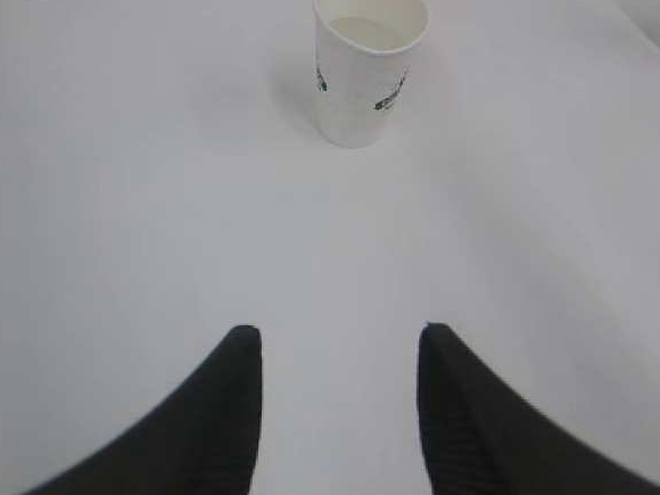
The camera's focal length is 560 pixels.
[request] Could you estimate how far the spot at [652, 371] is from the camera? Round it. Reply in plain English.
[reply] Relative to the camera, the spot at [652, 371] sits at a depth of 0.40 metres.
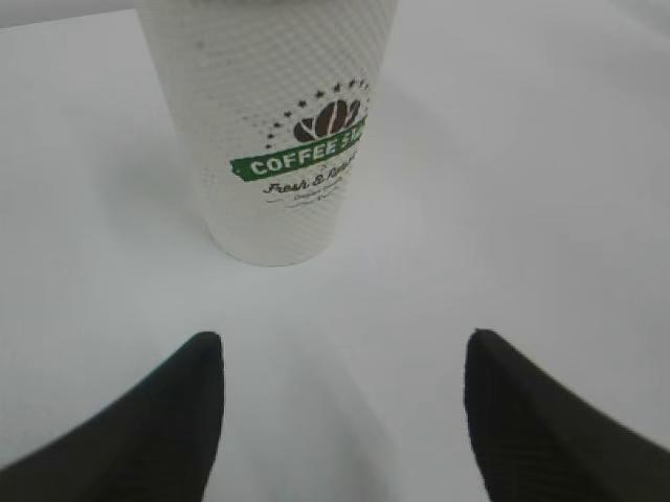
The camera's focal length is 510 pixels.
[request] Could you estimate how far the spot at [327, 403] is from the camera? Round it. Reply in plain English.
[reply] Relative to the camera, the spot at [327, 403] sits at a depth of 0.18 metres.
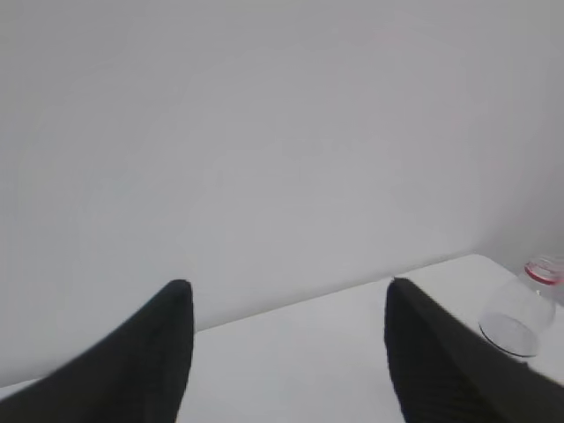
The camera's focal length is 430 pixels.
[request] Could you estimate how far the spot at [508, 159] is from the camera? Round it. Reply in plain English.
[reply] Relative to the camera, the spot at [508, 159] sits at a depth of 0.77 metres.
